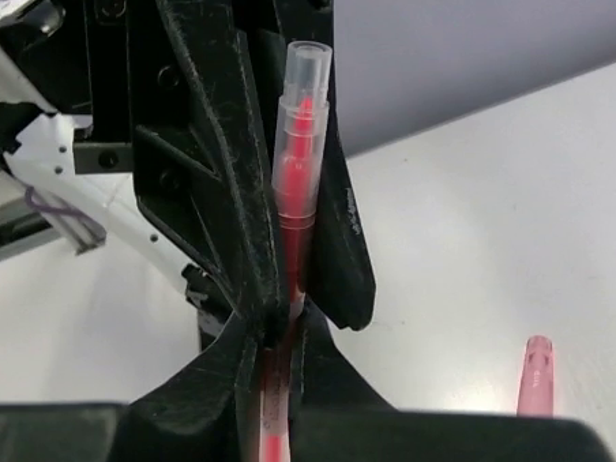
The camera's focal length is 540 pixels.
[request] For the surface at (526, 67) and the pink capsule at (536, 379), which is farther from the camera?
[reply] The surface at (526, 67).
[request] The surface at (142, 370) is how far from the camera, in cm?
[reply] Roughly 59.8 cm.
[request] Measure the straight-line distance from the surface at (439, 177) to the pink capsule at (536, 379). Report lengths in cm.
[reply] Roughly 28.1 cm.
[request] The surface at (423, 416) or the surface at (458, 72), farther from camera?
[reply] The surface at (458, 72).
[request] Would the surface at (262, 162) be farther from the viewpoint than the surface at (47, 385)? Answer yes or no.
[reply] No.
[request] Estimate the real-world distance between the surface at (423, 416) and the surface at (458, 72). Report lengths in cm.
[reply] Roughly 74.8 cm.
